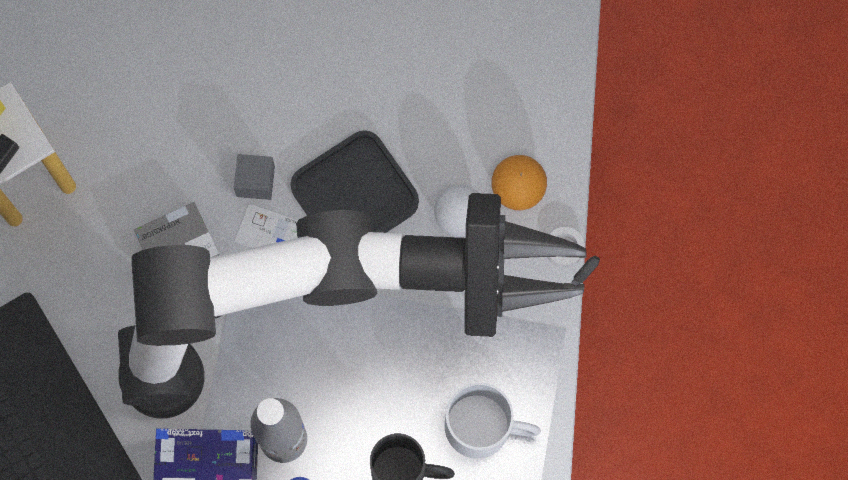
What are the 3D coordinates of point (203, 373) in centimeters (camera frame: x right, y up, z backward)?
(-27.6, -16.7, -223.4)

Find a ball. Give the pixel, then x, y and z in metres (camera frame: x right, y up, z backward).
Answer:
(453, 209), at (0.037, 0.038, -2.240)

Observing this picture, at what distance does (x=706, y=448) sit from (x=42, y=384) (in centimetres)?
113.4

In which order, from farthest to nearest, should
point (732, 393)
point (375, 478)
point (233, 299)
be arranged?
point (732, 393) > point (375, 478) > point (233, 299)

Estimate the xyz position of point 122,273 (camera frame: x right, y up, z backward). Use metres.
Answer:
(-0.386, -0.043, -2.282)

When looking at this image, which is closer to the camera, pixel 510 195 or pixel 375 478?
pixel 375 478

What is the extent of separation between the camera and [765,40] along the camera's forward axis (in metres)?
3.03

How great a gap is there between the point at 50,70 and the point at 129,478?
21.70 inches

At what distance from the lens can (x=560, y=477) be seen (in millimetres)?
2225

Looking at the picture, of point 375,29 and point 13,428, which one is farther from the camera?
point 375,29

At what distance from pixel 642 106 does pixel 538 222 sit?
2.485 feet

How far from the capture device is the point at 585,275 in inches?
74.92

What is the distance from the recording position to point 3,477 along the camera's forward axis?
86.79 inches

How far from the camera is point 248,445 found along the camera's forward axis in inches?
84.72

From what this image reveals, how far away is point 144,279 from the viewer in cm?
178.2

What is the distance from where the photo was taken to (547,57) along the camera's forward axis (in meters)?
2.36

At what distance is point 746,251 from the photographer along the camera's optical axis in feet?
9.65

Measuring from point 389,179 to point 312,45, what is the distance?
211mm
